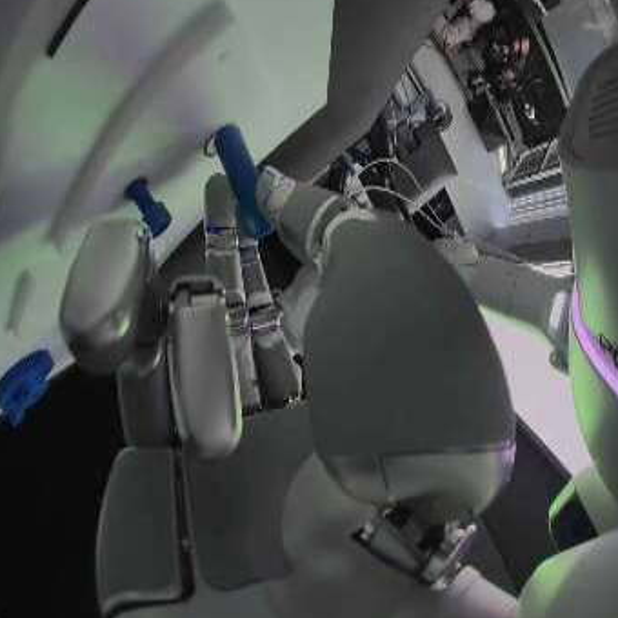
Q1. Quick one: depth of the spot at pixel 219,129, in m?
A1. 0.110 m

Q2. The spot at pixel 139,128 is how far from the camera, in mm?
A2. 65 mm

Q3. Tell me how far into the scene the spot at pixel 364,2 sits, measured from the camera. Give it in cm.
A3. 9.1 cm

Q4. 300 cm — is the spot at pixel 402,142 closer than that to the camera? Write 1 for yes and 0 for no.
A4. 1

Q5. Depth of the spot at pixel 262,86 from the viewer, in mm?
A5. 107 mm

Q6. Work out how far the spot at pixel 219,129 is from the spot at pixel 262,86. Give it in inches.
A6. 1.2 in

